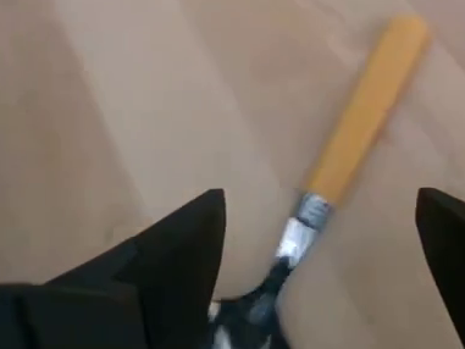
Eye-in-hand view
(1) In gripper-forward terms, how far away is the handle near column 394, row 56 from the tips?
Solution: 2.9 inches or so.
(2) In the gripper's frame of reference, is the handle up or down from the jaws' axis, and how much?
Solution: Looks like 1.1 inches up.
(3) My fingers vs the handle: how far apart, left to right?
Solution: Maybe 1.5 inches right.
